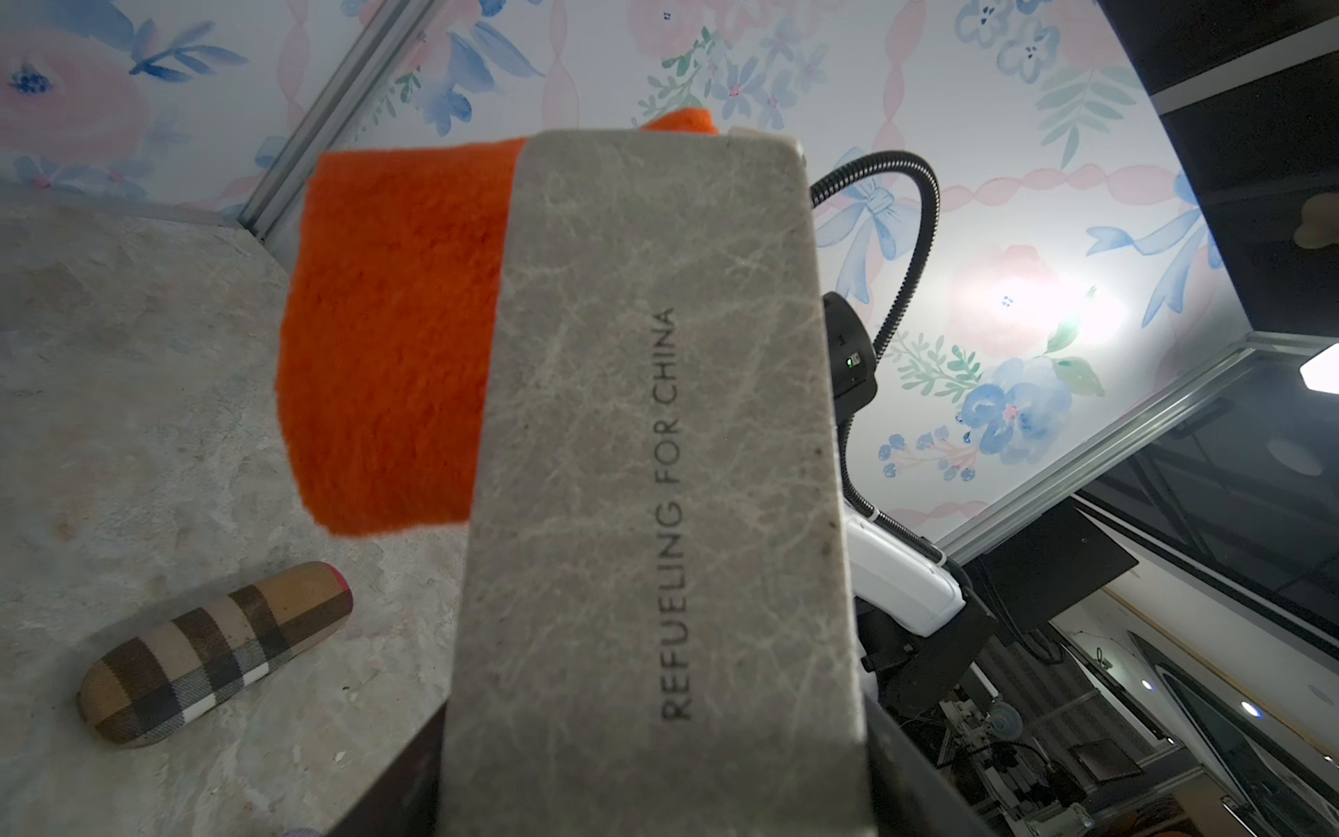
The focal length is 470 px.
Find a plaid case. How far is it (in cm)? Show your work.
Location: (178, 669)
Opposite edges: (191, 610), (239, 690)
Size in pixels = √((239 − 191)² + (690 − 610)²) = 93 px
Physical size ≈ 5.9 cm
Distance = focal length × physical size ÷ size in pixels = 470 × 5.9 ÷ 93 = 29.8 cm
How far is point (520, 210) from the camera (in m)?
0.101
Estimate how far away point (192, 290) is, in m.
0.516
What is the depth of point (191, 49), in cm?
48.4
